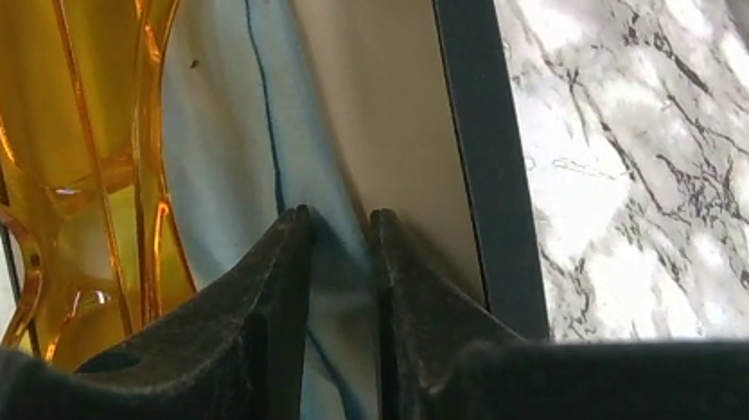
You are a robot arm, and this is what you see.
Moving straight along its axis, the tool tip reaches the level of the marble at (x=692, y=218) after seventeen millimetres.
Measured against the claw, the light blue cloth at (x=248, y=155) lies left.
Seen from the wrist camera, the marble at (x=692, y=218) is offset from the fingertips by ninety millimetres to the right.
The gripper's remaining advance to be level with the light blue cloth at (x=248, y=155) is twelve millimetres.
